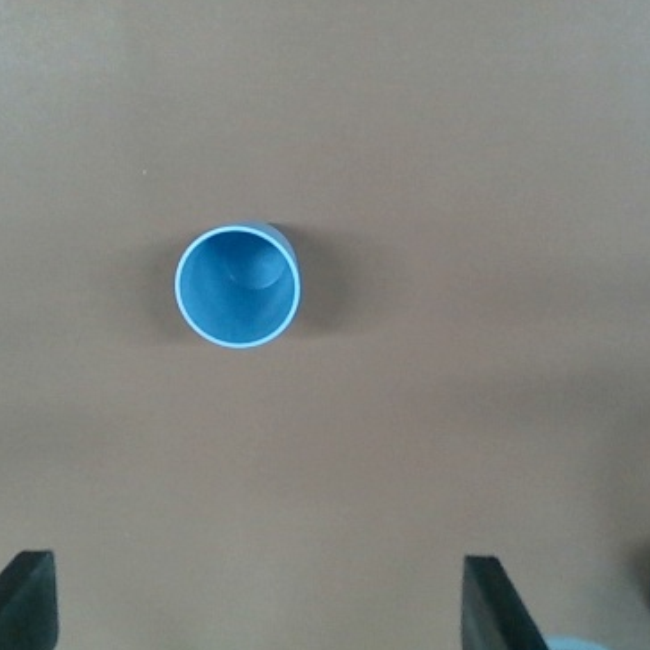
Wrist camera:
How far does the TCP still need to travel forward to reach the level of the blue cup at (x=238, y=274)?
I'd say 38.0 centimetres.

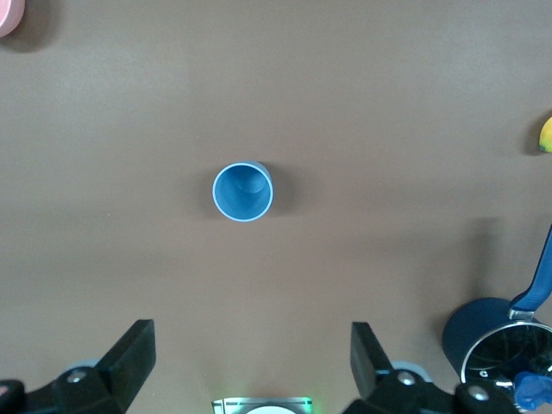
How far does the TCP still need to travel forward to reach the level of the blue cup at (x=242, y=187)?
I'd say 38.1 centimetres.

